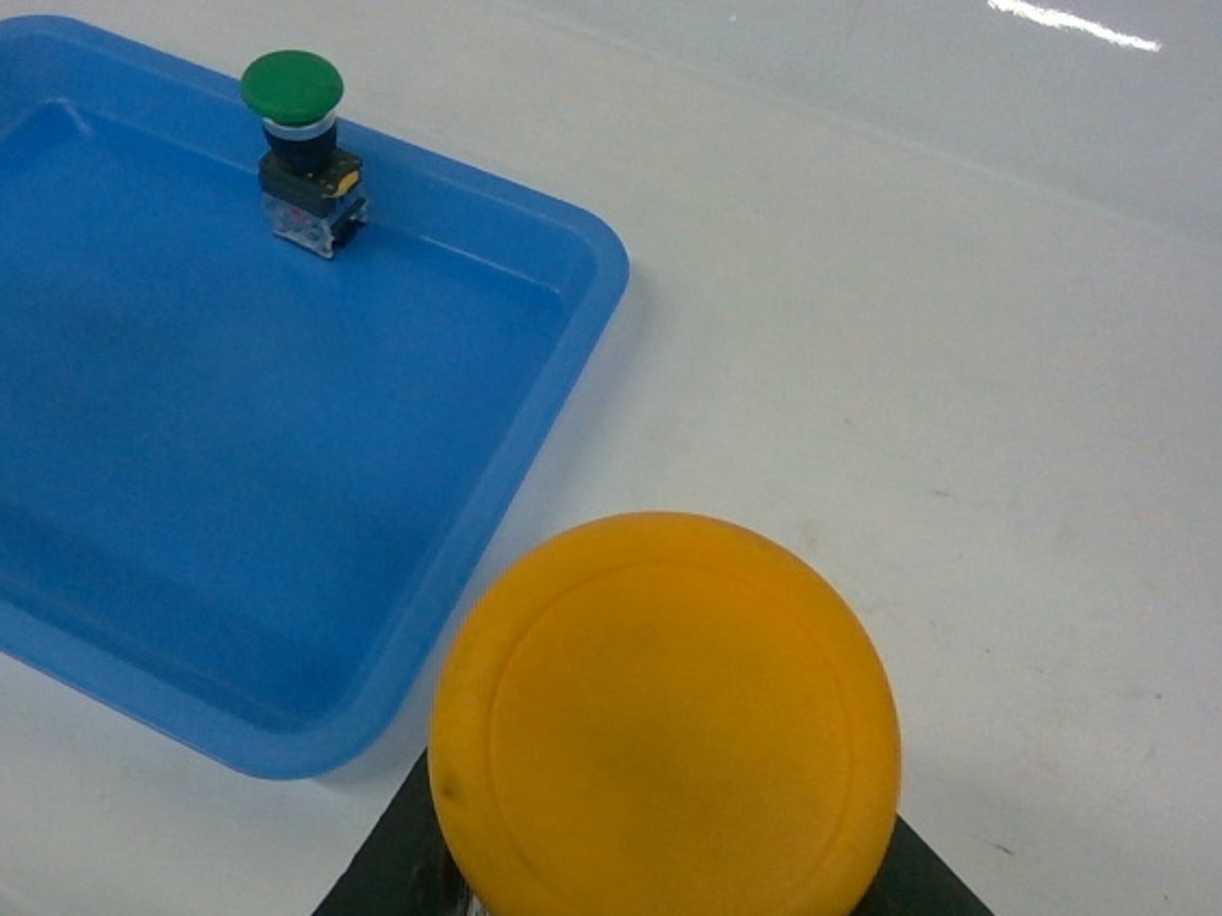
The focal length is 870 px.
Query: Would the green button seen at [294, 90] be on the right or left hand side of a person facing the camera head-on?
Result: Right
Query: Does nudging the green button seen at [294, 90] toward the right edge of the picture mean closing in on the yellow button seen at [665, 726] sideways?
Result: Yes
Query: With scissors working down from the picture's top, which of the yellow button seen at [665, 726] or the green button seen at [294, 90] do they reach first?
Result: The green button
